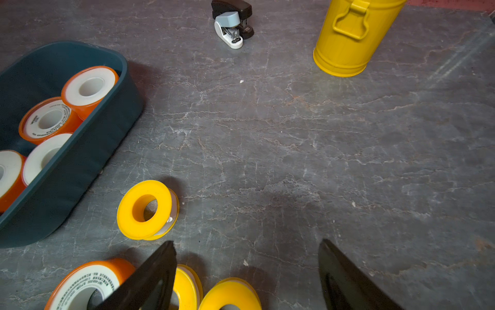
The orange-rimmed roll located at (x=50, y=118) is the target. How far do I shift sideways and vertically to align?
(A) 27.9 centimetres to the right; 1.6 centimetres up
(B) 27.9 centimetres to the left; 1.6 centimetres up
B

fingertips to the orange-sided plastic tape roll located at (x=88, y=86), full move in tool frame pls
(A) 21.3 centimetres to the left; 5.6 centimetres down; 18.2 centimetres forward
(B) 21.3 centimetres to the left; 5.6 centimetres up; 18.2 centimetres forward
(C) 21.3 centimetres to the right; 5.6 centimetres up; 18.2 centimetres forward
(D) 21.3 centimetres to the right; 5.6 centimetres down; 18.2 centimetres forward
B

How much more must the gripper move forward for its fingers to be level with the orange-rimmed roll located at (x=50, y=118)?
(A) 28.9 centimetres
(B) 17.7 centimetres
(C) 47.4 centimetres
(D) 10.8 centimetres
B

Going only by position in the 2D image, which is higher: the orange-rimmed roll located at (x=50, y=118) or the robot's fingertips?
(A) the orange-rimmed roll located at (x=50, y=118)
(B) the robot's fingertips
A

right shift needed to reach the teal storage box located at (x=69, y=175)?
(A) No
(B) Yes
A

